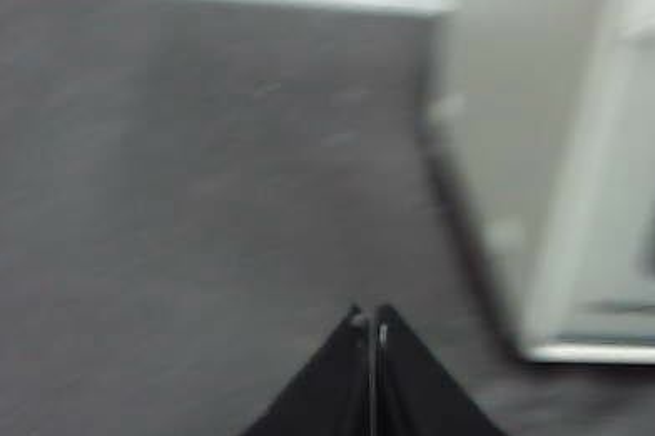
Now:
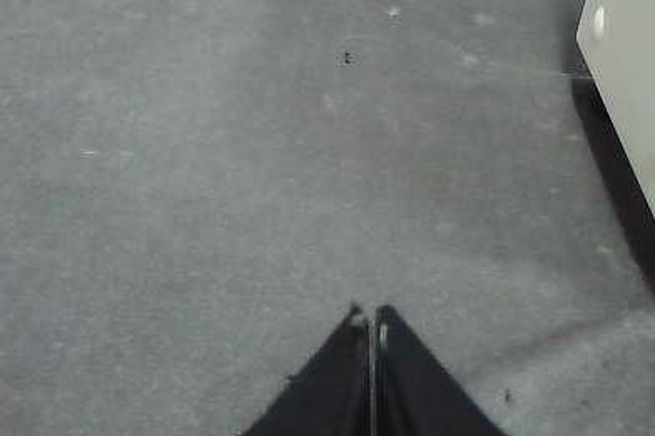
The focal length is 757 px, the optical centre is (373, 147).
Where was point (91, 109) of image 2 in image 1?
out of view
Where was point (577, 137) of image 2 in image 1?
[436, 210]
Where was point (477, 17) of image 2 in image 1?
[342, 93]
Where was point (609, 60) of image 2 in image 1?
[459, 144]
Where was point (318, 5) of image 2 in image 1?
[192, 87]
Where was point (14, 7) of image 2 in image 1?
out of view
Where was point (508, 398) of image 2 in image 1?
out of view
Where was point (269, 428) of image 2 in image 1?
on the gripper
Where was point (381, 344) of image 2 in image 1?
on the gripper
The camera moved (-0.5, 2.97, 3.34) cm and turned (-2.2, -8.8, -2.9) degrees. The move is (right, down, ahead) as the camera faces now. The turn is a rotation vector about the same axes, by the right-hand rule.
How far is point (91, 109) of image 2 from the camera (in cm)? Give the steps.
Same point in image 1: out of view, so can't triangulate
Estimated depth ≈ 38.8 cm
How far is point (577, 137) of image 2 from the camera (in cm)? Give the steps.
Same point in image 1: (436, 210)
Lens distortion: small
With the camera's turn undone = (436, 210) rotated by (2.2, 8.8, 2.9) degrees = (553, 188)
Disparity in y = 188 − 137 = 51 px
Pixels from centre = 188 − 147 = 41 px
Depth = (focal length × move down − pixels from centre × move ahead) / disparity = (757 × 2.97 − 41 × 3.34) / 51 = (2248.29 − 136.94) / 51 = 2111.35 / 51 = 41.4 cm
